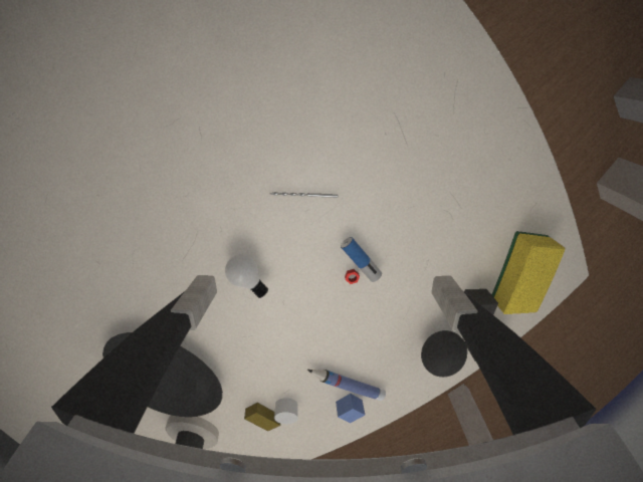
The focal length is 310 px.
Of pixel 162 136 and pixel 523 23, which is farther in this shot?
pixel 523 23

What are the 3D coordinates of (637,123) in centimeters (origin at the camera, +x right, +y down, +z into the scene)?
(171.8, -64.2, 97.7)

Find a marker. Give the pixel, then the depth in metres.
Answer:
[349, 384], 0.365 metres

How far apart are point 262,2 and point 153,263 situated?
26.7 centimetres

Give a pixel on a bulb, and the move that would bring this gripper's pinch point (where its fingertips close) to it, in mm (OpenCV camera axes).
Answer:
(245, 274), offset (-68, 10, 136)

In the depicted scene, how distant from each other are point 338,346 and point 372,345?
0.136 ft

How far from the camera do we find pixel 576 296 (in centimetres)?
143.3

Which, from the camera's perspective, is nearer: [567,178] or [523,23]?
[523,23]

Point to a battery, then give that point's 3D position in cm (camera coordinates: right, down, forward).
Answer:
(361,259), at (3.7, 1.7, 28.7)

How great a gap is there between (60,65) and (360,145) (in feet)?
1.00

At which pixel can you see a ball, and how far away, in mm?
(444, 353), 310 mm

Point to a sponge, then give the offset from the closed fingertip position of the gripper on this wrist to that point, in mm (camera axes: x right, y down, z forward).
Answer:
(526, 272), offset (219, 14, 151)

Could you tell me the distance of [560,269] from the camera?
333 millimetres

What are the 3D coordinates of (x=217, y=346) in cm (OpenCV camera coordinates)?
(-12.4, 12.6, 34.3)

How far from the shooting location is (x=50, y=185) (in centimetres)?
24.2

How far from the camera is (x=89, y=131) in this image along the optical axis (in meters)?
0.23

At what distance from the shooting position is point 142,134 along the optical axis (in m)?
0.23

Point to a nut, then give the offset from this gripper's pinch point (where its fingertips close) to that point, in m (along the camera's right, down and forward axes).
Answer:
(352,279), offset (0.029, 0.019, 0.177)

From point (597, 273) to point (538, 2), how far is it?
5.059 ft

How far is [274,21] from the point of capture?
20.5 centimetres

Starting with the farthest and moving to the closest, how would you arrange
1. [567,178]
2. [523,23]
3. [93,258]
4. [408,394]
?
1. [567,178]
2. [523,23]
3. [408,394]
4. [93,258]

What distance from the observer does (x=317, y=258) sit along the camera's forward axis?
0.983 ft

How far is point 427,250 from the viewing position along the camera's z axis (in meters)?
0.30
